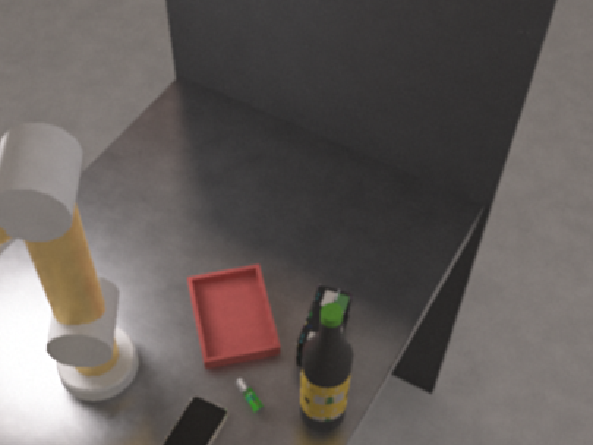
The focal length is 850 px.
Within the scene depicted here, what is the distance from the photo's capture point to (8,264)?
156.6cm

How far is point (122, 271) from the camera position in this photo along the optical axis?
1.560m

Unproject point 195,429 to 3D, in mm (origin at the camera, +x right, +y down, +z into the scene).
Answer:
(-163, 334, 1356)

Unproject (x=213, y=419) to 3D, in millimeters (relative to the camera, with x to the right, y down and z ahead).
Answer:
(-136, 320, 1368)

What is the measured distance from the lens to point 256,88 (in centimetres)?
179.2

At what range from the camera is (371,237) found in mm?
1620

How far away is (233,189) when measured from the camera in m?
1.691

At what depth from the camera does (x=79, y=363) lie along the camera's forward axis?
51.87 inches

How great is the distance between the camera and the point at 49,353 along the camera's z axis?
1.290 m

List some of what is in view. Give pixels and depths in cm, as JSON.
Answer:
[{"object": "tray", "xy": [233, 316], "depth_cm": 149.9}, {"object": "bottle", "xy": [325, 372], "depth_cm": 121.8}]

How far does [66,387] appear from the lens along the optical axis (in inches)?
54.44
